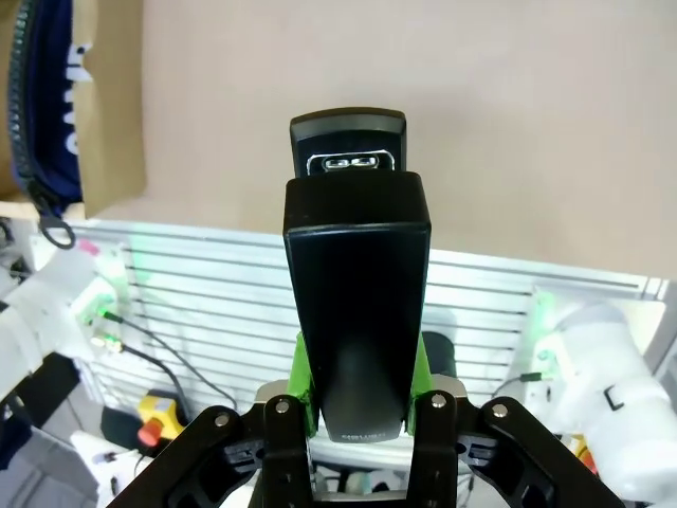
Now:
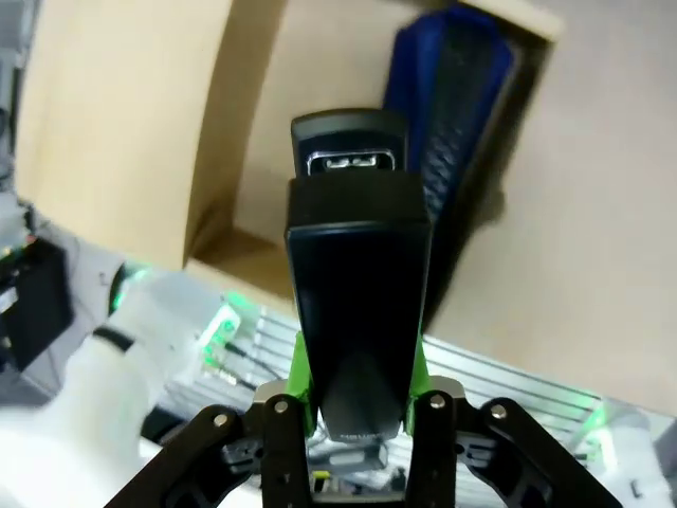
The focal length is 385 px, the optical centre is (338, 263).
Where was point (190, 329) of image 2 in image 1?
[61, 296]
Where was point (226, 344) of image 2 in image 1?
[105, 313]
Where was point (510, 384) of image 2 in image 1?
hidden
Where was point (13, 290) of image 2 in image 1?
hidden
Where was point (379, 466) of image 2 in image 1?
hidden
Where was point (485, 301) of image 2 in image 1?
[197, 161]
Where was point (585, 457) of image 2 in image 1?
[539, 377]
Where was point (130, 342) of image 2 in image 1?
[5, 307]
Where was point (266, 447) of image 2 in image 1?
on the gripper
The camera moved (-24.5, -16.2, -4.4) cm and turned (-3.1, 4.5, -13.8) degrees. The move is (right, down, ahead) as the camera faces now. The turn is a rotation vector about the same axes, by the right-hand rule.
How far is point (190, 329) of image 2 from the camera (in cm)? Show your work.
In image 1: (61, 296)
Lens distortion: too large to triangulate
Depth by eye ~ 47.5 cm
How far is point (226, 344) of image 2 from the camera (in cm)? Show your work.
In image 1: (105, 313)
Lens distortion: too large to triangulate
Depth by eye ~ 55.3 cm
